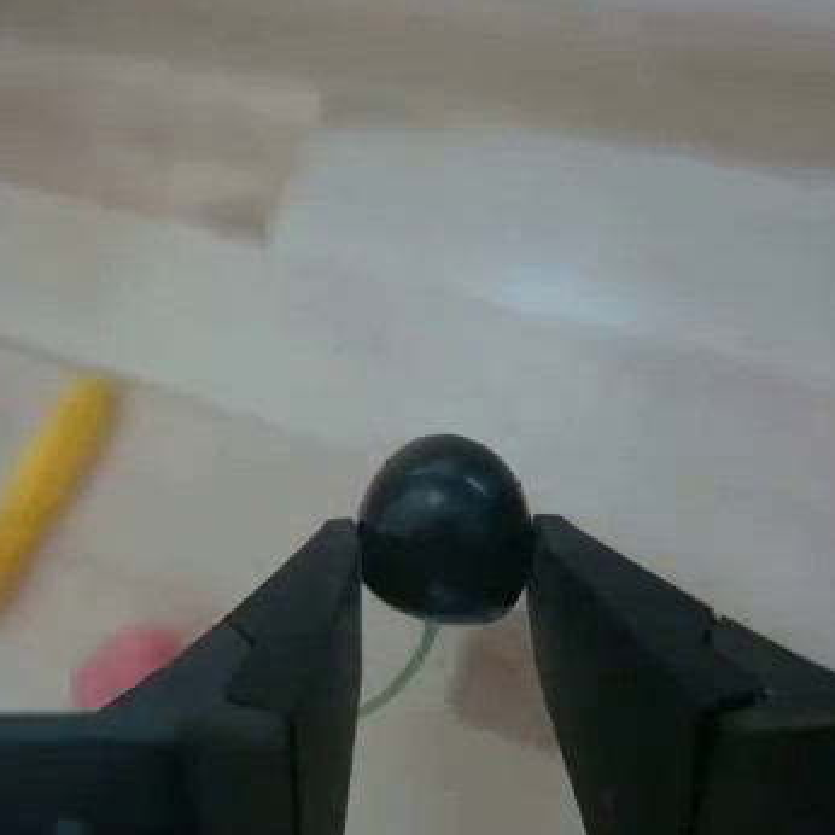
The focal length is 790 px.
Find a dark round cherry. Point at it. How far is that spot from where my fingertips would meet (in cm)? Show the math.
Where the fingertips would meet: at (446, 546), depth ≈ 10.9 cm
Dark round cherry: at (445, 524), depth ≈ 10.1 cm
Forward = object depth - fingertip depth = 10.1 - 10.9 = -0.8 cm
Right of the fingertips ≈ -0.1 cm
Down from the fingertips ≈ -0.4 cm
Distance = √(forward² + right² + down²) = √((-0.8)² + (-0.1)² + (-0.4)²) = 0.9 cm
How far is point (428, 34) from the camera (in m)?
0.20
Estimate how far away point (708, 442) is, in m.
0.16
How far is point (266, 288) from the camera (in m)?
0.20
